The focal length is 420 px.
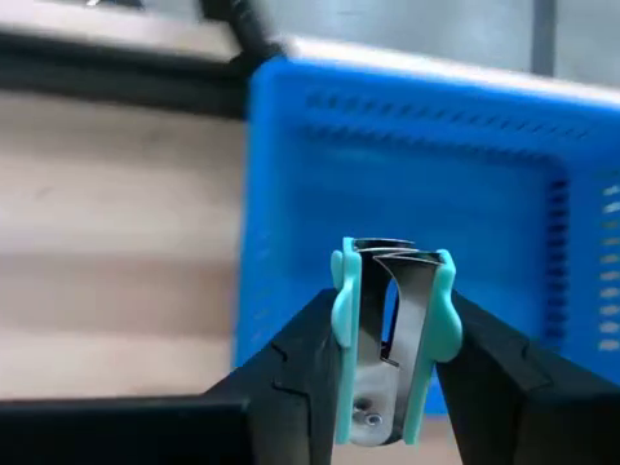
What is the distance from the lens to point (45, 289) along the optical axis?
0.184 meters

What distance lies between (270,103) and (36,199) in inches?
4.52

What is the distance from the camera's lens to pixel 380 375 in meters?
0.103

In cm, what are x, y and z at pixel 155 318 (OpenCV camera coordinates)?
(-6.6, 3.7, 18.6)

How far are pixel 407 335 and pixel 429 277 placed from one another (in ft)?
0.052

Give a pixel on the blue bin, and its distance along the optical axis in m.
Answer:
(446, 220), 0.193 m

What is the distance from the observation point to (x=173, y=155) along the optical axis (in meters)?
0.191

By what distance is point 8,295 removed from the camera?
0.599 feet

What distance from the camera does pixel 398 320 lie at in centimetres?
9.7

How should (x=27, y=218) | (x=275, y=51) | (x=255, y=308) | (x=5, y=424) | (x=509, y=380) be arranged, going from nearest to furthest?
(x=5, y=424), (x=509, y=380), (x=255, y=308), (x=275, y=51), (x=27, y=218)

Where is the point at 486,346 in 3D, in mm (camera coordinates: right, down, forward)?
(31, 20, 70)

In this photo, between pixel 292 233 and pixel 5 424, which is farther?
pixel 292 233

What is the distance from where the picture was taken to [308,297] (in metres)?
0.188

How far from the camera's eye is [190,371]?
0.611ft

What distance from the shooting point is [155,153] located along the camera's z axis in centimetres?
19.0

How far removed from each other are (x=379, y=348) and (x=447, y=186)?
4.58 inches

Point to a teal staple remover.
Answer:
(389, 339)

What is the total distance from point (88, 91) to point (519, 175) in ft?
0.644
